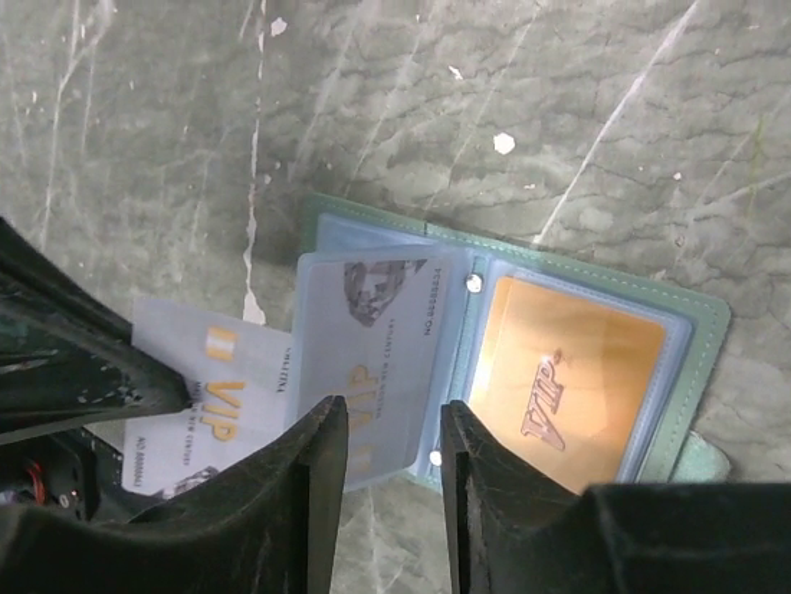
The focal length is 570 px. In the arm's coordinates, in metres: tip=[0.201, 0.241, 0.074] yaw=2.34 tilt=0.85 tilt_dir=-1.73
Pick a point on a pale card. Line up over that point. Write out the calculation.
Pale card: pixel (206, 403)
Going straight down, the gripper lands at: (504, 355)
Error right in the image ≈ -0.073 m
Error up in the image ≈ -0.013 m
Image right, in the arm's axes = (cos(yaw), sin(yaw)) = (cos(2.34), sin(2.34)) = (-0.696, 0.718)
Image up, in the arm's axes = (-sin(yaw), cos(yaw)) = (-0.718, -0.696)
Move = error right × image right + error up × image up = -0.073 × (-0.696, 0.718) + (-0.013) × (-0.718, -0.696) = (0.060, -0.043) m
New position = tip + move = (0.201, 0.241) + (0.060, -0.043) = (0.261, 0.198) m
Length of the move = √(0.060² + (-0.043)²) = 0.074 m
Lined up before the move (within 0.02 m)? 0.074 ≥ 0.02, so no
